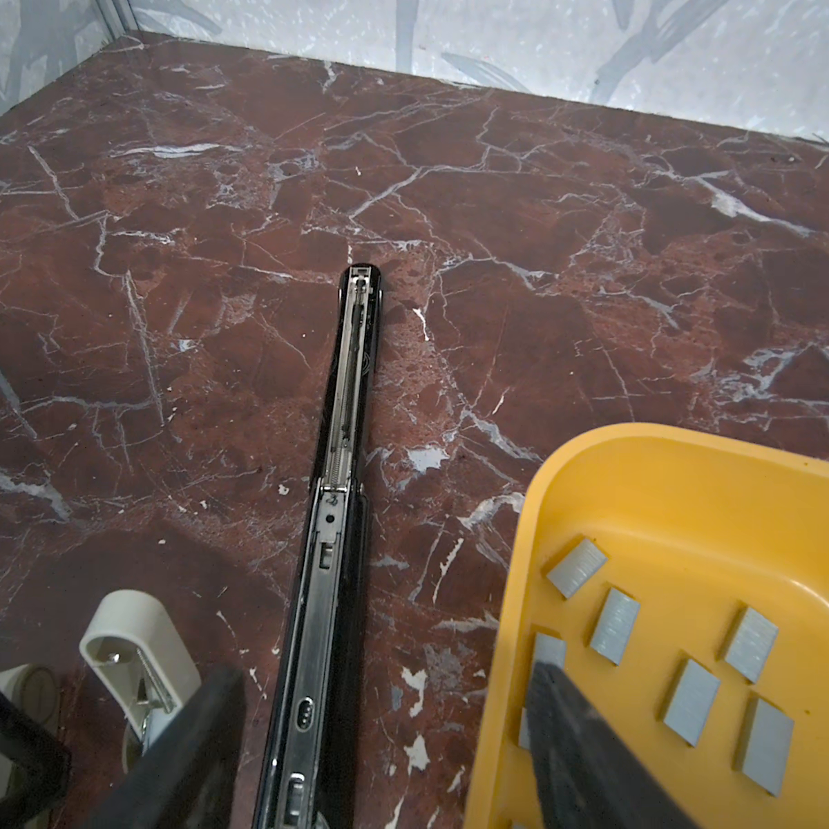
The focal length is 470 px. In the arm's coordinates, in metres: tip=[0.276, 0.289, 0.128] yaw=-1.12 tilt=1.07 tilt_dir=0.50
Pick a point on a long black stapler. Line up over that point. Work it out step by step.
Long black stapler: pixel (345, 430)
Going straight down, the gripper lands at: (403, 721)
Error right in the image ≈ -0.023 m
Error up in the image ≈ 0.115 m
Image right, in the arm's axes = (cos(yaw), sin(yaw)) = (cos(-1.12), sin(-1.12)) = (0.436, -0.900)
Image up, in the arm's axes = (-sin(yaw), cos(yaw)) = (0.900, 0.436)
Move = error right * image right + error up * image up = -0.023 * (0.436, -0.900) + 0.115 * (0.900, 0.436) = (0.093, 0.071) m
New position = tip + move = (0.276, 0.289) + (0.093, 0.071) = (0.369, 0.360) m
Distance to move = sqrt(0.093^2 + 0.071^2) = 0.117 m
Lined up to begin with (within 0.02 m)? 0.117 >= 0.02, so no
